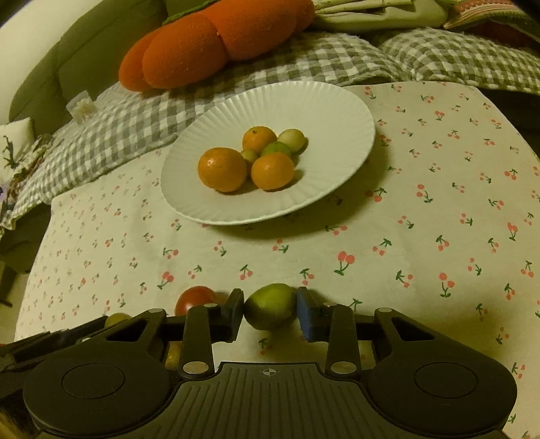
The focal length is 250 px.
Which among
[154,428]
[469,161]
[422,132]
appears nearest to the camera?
[154,428]

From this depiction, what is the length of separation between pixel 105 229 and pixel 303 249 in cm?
26.8

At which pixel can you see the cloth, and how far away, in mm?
(405, 202), 185 mm

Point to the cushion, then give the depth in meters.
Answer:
[189,57], 0.261 meters

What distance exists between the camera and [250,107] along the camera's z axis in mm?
282

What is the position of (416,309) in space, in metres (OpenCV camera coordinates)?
(0.095, 0.049, 0.140)

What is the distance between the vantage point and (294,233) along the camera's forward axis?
0.199 metres

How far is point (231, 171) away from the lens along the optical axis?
200 mm

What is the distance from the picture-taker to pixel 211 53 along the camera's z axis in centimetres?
26.5

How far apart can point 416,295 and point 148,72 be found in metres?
0.407

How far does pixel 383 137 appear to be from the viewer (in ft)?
0.759

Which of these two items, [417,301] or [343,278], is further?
[343,278]

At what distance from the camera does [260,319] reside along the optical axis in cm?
13.0

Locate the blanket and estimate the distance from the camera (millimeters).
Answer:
(135,118), 340 millimeters

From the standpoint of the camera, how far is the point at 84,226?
1.033 feet

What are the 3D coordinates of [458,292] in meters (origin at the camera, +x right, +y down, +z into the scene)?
(0.128, 0.040, 0.135)

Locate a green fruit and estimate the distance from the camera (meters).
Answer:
(270, 307), 0.130 meters

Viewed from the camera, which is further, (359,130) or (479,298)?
(359,130)

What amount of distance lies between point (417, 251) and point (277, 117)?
21.0 centimetres

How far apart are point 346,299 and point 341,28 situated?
1.615ft

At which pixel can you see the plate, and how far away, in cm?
(209, 202), 20.9 cm

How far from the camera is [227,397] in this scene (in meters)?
0.047

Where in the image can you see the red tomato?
(195, 300)
